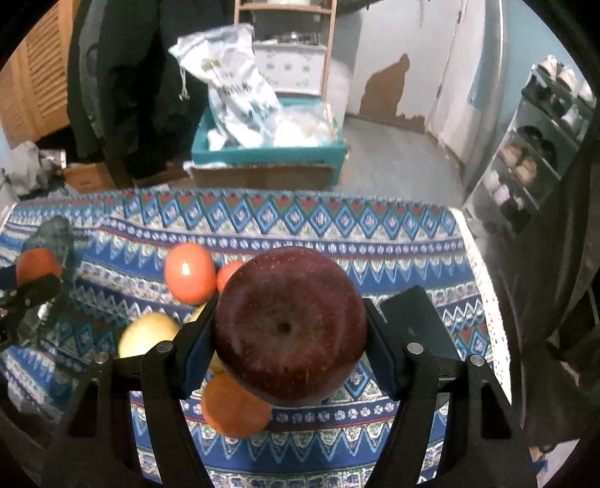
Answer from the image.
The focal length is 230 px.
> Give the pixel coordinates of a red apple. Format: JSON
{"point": [291, 327]}
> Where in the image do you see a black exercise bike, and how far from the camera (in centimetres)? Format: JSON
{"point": null, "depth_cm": null}
